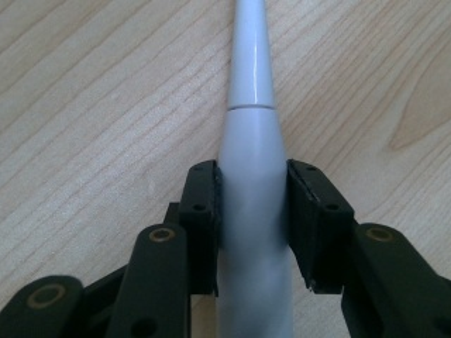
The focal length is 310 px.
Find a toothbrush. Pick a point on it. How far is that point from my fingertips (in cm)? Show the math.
Where the fingertips would meet: at (246, 189), depth ≈ 11.4 cm
Toothbrush: at (254, 303), depth ≈ 8.3 cm
Ahead = object depth - fingertip depth = 8.3 - 11.4 = -3.1 cm
Right of the fingertips ≈ 0.0 cm
Down from the fingertips ≈ 2.9 cm
Distance = sqrt(ahead^2 + right^2 + down^2) = sqrt((-3.1)^2 + 0.0^2 + 2.9^2) = 4.2 cm
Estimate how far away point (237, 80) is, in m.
0.089
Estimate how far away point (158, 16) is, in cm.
11.0
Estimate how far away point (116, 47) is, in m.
0.109
